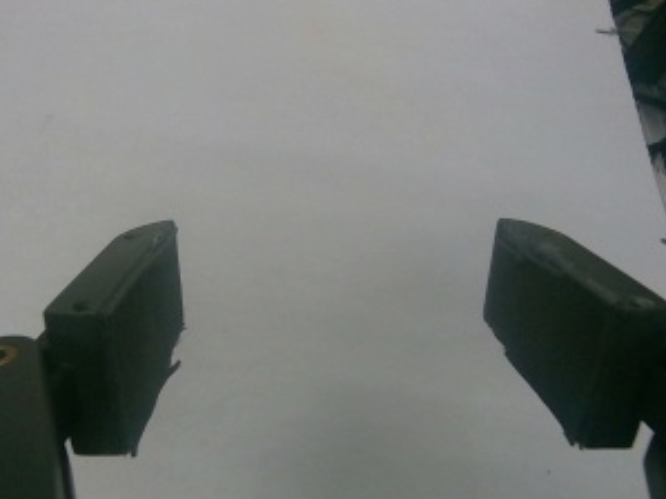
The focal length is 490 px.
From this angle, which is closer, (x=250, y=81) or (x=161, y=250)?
(x=161, y=250)

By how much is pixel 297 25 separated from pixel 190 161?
96 millimetres

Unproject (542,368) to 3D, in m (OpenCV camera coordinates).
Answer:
(0.036, 0.020, 0.085)

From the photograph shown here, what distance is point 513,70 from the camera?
0.232 meters

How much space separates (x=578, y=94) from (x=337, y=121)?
0.113 meters

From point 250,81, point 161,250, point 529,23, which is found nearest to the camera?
point 161,250

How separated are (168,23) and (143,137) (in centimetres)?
7.2

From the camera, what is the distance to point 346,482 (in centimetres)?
13.3

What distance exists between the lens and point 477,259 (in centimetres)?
17.6

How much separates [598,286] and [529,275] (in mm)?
13

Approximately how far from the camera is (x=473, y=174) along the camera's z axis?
0.643 ft

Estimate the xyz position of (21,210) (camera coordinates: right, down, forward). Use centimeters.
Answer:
(-11.1, -1.4, 16.5)

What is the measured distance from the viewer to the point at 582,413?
7.7cm

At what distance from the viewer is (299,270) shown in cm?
16.5

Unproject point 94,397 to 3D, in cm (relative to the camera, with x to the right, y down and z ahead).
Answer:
(-3.5, 2.2, 6.8)

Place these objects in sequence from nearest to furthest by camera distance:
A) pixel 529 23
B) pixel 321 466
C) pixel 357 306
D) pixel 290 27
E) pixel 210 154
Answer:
pixel 321 466 < pixel 357 306 < pixel 210 154 < pixel 290 27 < pixel 529 23

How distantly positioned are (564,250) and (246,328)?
0.320ft

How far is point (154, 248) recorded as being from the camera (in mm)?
86

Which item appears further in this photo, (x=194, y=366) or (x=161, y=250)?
(x=194, y=366)

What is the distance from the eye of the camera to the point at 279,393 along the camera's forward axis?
0.469 ft

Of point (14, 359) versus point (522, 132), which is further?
point (522, 132)

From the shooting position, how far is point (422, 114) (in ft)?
0.690

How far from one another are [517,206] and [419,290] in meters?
0.057
